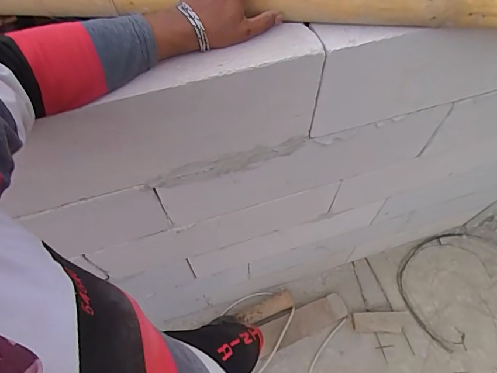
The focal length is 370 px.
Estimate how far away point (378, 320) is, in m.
1.419
